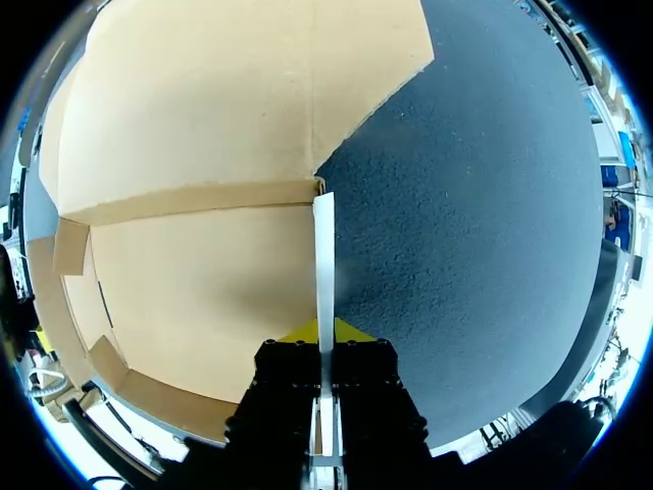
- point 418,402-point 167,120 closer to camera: Point 167,120.
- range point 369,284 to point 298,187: 6 cm.
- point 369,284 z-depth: 11 cm.
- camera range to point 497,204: 10 cm.
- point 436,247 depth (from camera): 10 cm.
